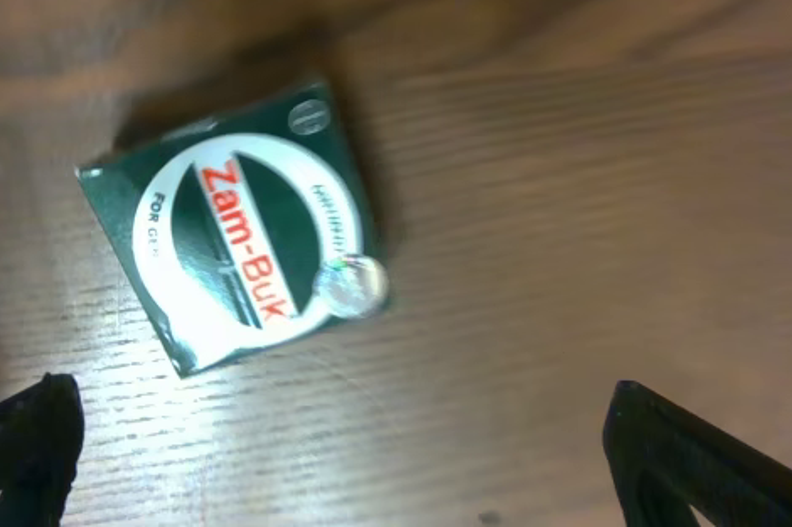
Q: Estimate the camera's range to the dark green carton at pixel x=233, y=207. [cm]
A: Somewhere near 13.6 cm.
Q: is it lined up with the dark green carton within 2 cm or not
True or false?
A: False.
